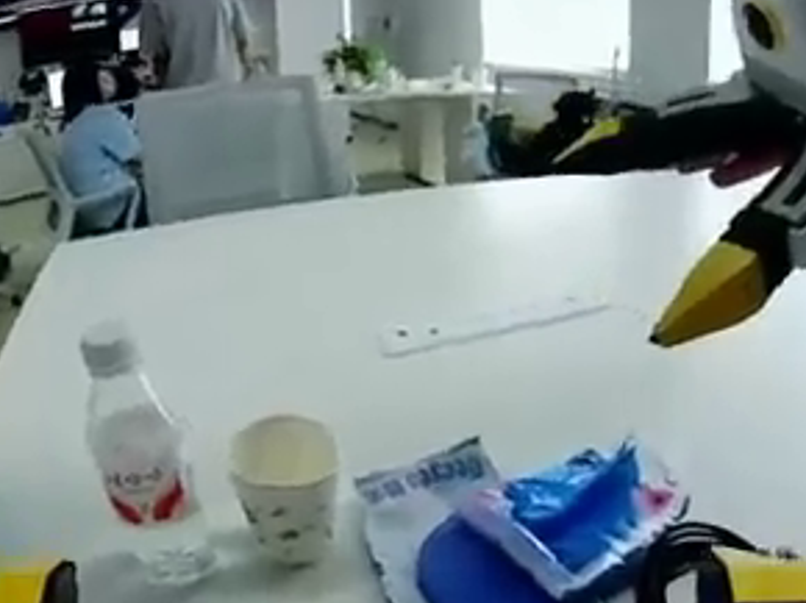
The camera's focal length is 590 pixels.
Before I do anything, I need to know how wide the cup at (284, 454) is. 5.7 centimeters
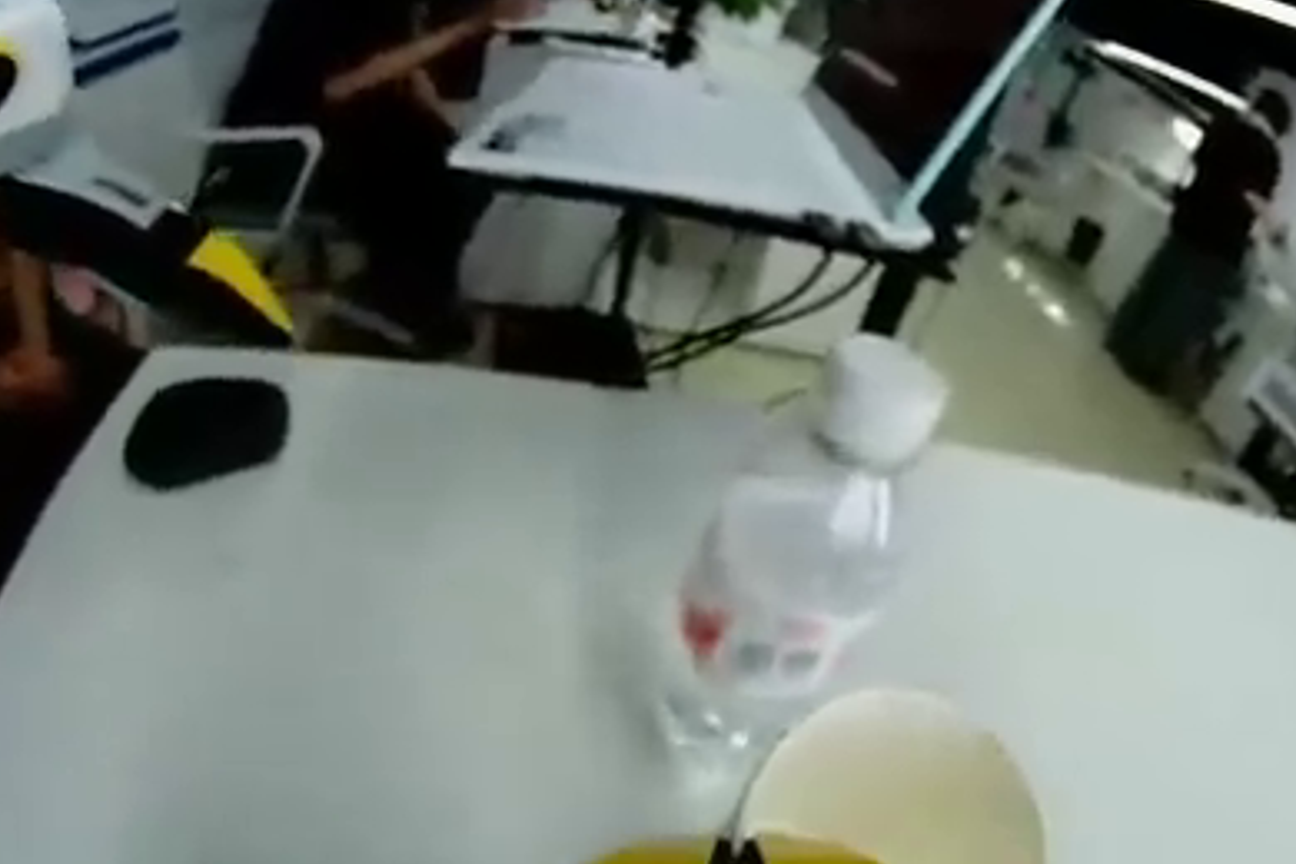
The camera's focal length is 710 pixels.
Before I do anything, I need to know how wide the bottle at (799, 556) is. 5.5 centimeters
